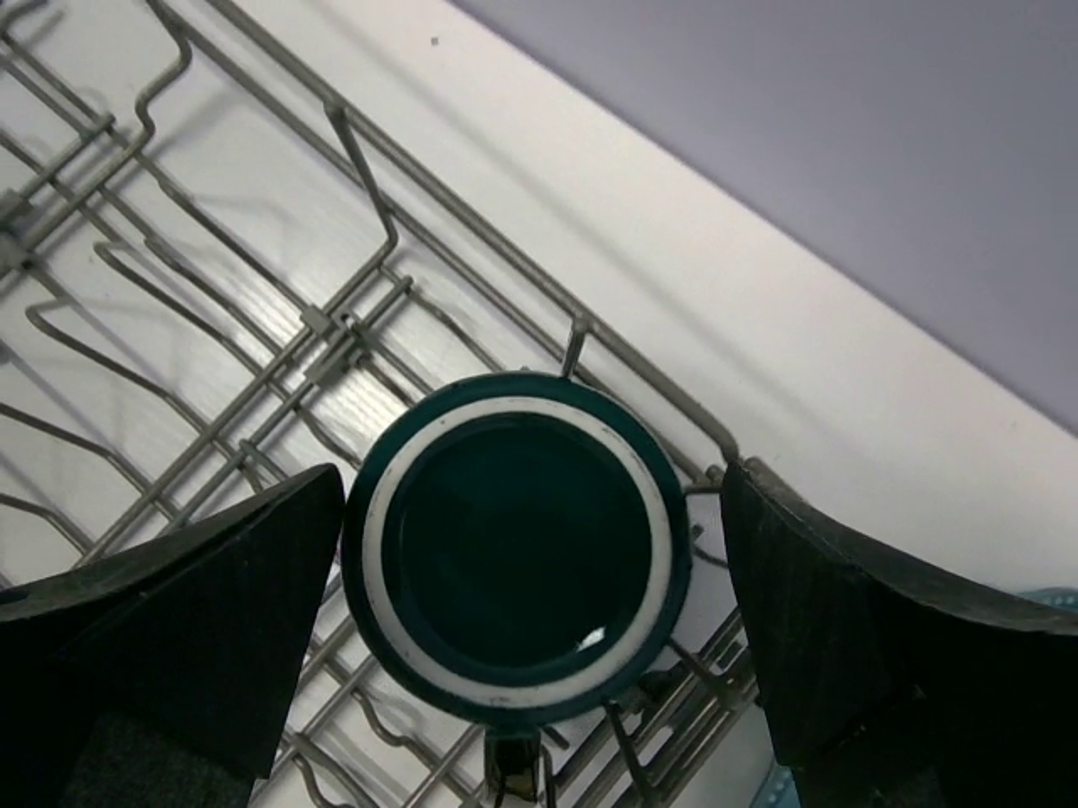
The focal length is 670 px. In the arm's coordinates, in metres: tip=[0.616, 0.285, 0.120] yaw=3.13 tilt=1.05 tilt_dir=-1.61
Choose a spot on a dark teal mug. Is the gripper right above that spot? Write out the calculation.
Dark teal mug: at (514, 542)
Where the gripper would land: (528, 482)
Error right in the picture ~ -0.003 m
Error up in the picture ~ -0.013 m
Picture right, in the arm's axes = (cos(yaw), sin(yaw)) = (cos(3.13), sin(3.13)) = (-1.000, 0.012)
Picture up, in the arm's axes = (-sin(yaw), cos(yaw)) = (-0.012, -1.000)
Move = error right * picture right + error up * picture up = -0.003 * (-1.000, 0.012) + (-0.013) * (-0.012, -1.000) = (0.003, 0.013) m
Goal = tip + move = (0.616, 0.285) + (0.003, 0.013) = (0.619, 0.298) m
Distance to move = sqrt(0.003**2 + 0.013**2) = 0.013 m
Lined up (within 0.02 m)? 0.013 < 0.02, so yes
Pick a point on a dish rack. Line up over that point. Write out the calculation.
Dish rack: at (435, 310)
Where the gripper would land: (528, 482)
Error right in the picture ~ -0.036 m
Error up in the picture ~ 0.069 m
Picture right, in the arm's axes = (cos(yaw), sin(yaw)) = (cos(3.13), sin(3.13)) = (-1.000, 0.012)
Picture up, in the arm's axes = (-sin(yaw), cos(yaw)) = (-0.012, -1.000)
Move = error right * picture right + error up * picture up = -0.036 * (-1.000, 0.012) + 0.069 * (-0.012, -1.000) = (0.035, -0.069) m
Goal = tip + move = (0.616, 0.285) + (0.035, -0.069) = (0.651, 0.216) m
Distance to move = sqrt(0.035**2 + (-0.069)**2) = 0.077 m
Lined up before the move (within 0.02 m)? 0.077 >= 0.02, so no
